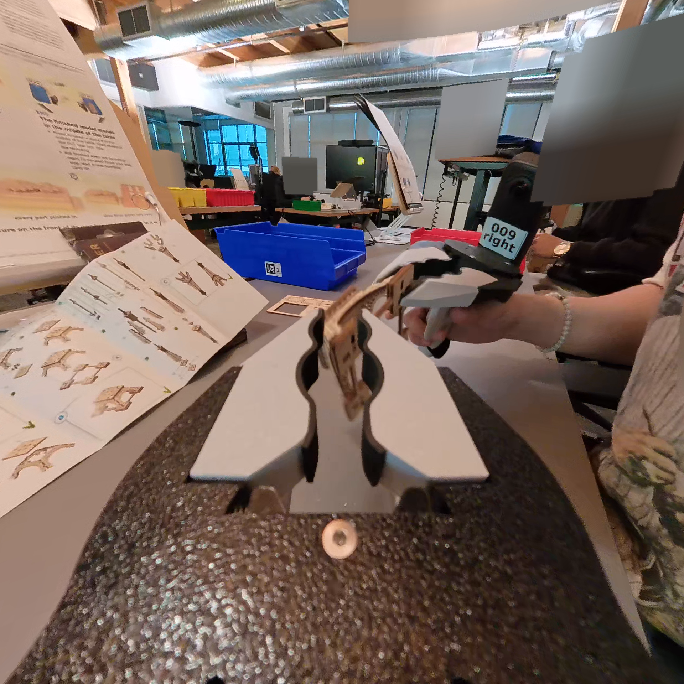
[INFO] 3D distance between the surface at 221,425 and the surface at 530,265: 132.4 cm
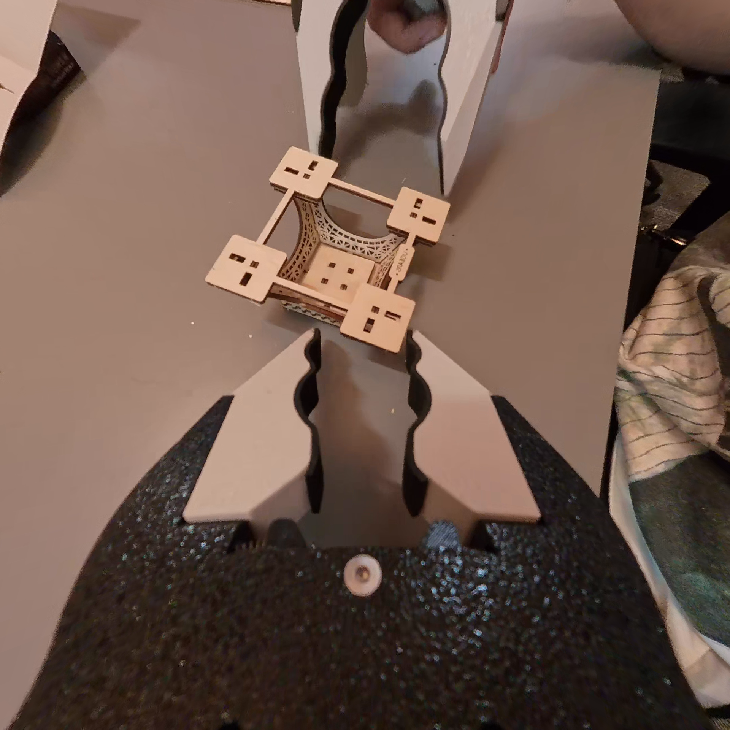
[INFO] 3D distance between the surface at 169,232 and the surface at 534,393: 22.5 cm
